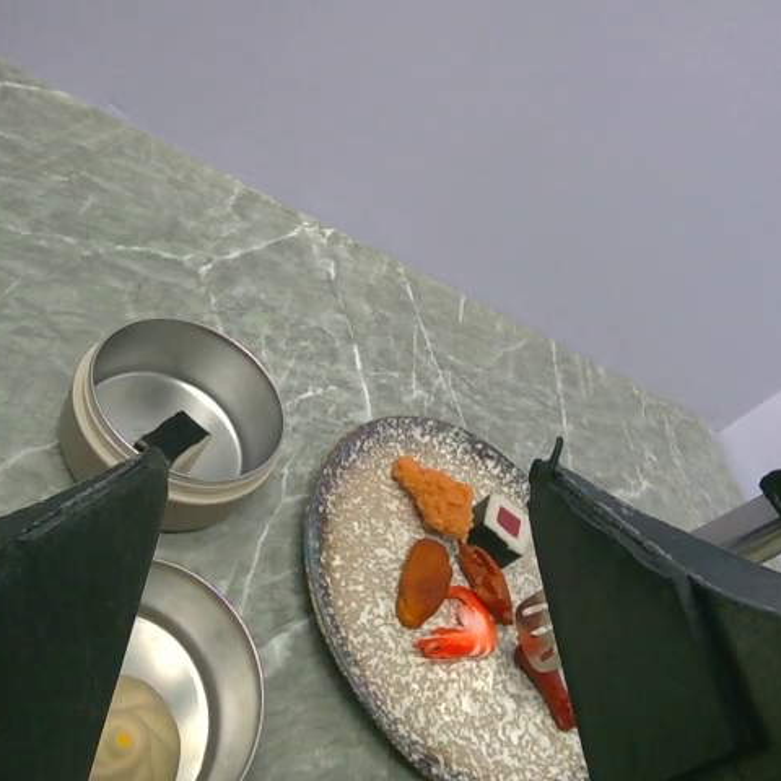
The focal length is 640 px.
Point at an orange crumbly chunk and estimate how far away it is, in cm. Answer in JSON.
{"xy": [443, 500], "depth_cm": 44.1}
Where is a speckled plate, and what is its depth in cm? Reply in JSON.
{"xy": [464, 719], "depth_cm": 37.0}
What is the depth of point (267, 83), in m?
0.560
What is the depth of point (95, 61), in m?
0.531
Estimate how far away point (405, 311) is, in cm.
63.9
